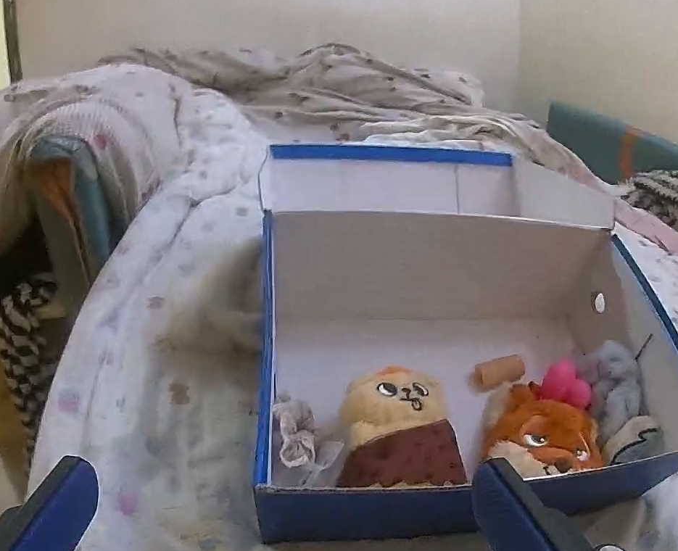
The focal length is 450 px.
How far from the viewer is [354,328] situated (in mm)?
427

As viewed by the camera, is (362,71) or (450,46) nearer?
(362,71)

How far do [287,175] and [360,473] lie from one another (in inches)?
15.88

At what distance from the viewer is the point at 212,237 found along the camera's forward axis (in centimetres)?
64.9

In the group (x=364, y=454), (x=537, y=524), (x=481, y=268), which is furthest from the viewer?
(x=481, y=268)

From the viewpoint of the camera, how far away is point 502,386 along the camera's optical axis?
37.6cm

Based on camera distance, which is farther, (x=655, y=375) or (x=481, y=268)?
(x=481, y=268)

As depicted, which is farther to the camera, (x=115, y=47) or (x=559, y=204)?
(x=115, y=47)

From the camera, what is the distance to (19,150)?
0.472 meters

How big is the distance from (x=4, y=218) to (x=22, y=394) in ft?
1.070

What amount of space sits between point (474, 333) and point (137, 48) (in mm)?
1539

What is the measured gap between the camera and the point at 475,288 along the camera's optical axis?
1.382 ft

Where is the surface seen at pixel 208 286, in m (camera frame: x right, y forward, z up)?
(-0.125, 0.417, -0.009)

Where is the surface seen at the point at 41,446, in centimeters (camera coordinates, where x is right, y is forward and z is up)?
(-24.5, 29.0, -13.8)

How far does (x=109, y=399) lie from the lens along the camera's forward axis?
34.7 centimetres

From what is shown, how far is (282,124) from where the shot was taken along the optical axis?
1.378 meters

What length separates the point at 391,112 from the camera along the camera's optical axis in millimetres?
1392

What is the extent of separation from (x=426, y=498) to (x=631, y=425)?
0.746 feet

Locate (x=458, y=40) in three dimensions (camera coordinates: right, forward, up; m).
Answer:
(0.535, 1.697, 1.016)

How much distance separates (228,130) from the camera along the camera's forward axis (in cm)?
98.6

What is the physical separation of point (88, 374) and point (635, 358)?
0.514 m

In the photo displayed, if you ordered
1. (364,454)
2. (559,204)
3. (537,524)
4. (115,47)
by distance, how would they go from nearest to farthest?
(537,524)
(364,454)
(559,204)
(115,47)

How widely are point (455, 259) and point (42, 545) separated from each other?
0.378 meters
